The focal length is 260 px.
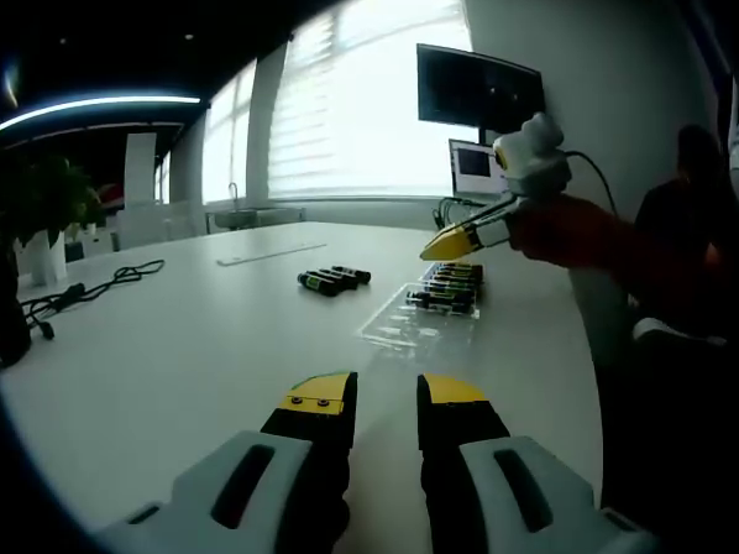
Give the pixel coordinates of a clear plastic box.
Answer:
(428, 317)

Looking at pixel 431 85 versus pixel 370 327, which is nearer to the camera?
pixel 370 327

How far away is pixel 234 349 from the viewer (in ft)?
0.719

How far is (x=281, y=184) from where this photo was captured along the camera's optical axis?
224.0 centimetres

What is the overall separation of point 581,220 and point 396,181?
1.495 meters

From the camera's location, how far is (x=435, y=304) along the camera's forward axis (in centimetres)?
28.5

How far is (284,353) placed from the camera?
22.0 cm

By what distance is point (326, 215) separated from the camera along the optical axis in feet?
6.293

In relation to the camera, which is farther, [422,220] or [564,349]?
[422,220]

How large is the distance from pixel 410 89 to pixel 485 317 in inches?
64.43

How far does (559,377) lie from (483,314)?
0.135 m

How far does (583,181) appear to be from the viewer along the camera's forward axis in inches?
31.69

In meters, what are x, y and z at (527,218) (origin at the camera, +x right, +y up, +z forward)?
(0.158, 0.059, 0.224)

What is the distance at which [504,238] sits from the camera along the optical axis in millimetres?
242

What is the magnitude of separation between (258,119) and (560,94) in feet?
8.732

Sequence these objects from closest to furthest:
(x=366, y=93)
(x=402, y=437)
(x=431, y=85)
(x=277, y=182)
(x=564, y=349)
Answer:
(x=402, y=437) → (x=564, y=349) → (x=431, y=85) → (x=366, y=93) → (x=277, y=182)

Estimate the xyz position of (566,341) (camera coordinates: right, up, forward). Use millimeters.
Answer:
(199, -67, 205)

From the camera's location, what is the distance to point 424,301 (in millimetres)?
292
